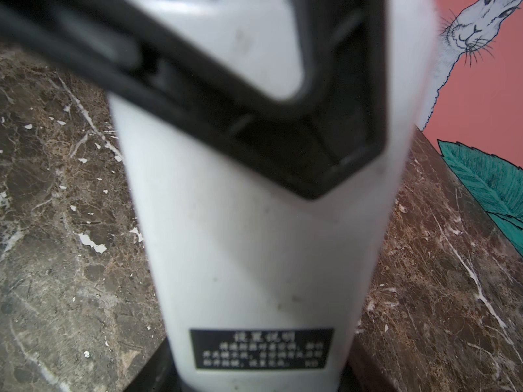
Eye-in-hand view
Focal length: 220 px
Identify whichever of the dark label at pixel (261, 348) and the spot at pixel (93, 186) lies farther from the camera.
The spot at pixel (93, 186)
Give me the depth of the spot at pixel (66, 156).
25.1 cm
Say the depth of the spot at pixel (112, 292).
21.6 cm
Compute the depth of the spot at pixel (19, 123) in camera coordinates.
25.0 cm
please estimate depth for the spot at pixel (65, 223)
22.6 cm
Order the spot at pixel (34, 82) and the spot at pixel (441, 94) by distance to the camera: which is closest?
The spot at pixel (34, 82)
